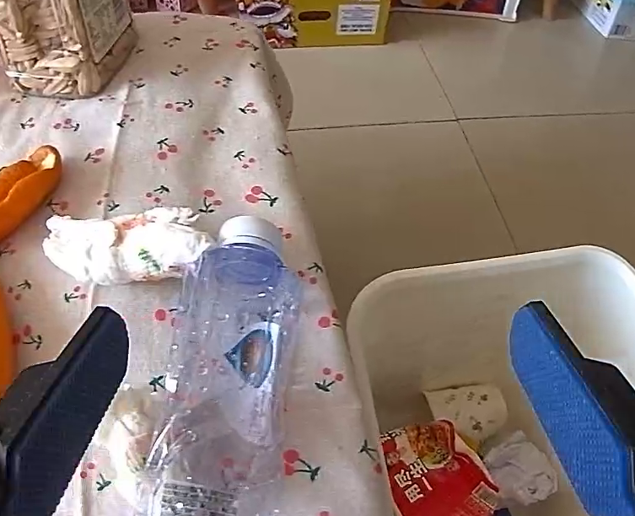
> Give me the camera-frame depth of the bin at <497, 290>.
The bin at <497, 290> is at a depth of 35.3 cm.
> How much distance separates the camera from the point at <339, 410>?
Looking through the camera, the point at <339, 410> is about 23.0 cm away.
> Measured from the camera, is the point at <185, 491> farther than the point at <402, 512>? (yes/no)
no
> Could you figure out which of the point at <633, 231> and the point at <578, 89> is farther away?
From the camera's viewpoint, the farther of the point at <633, 231> and the point at <578, 89> is the point at <578, 89>.
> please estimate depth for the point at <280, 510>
The distance from the camera to the point at <280, 510> is 20.3 cm.
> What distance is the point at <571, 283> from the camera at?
Judging by eye, the point at <571, 283> is 35.9 cm from the camera.
